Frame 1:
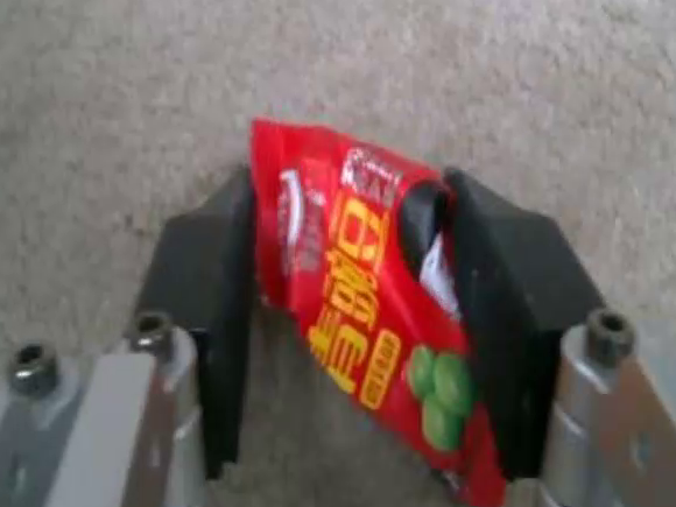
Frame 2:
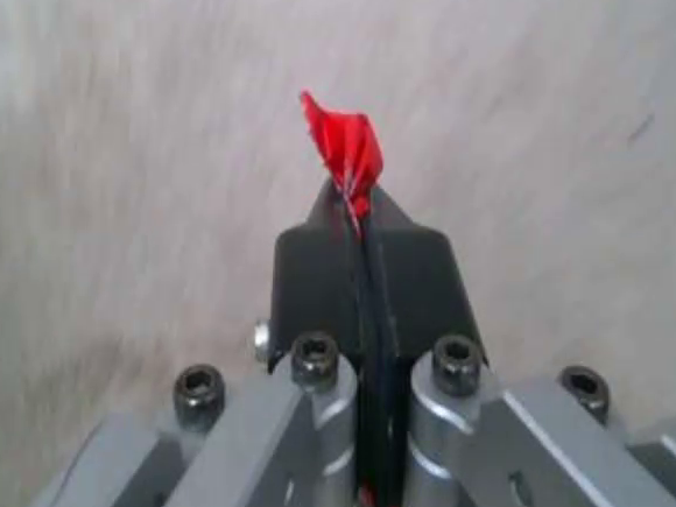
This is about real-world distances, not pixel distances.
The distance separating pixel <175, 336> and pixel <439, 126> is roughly 12.7 centimetres.
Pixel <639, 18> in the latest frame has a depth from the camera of 25.1 centimetres.
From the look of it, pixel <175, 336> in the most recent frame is 22.9 centimetres from the camera.
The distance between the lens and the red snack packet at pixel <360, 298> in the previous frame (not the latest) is 11.9 centimetres.
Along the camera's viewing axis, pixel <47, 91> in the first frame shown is 12.8 centimetres out.
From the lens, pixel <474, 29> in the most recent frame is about 25.0 centimetres away.
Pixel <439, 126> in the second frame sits 24.0 centimetres from the camera.
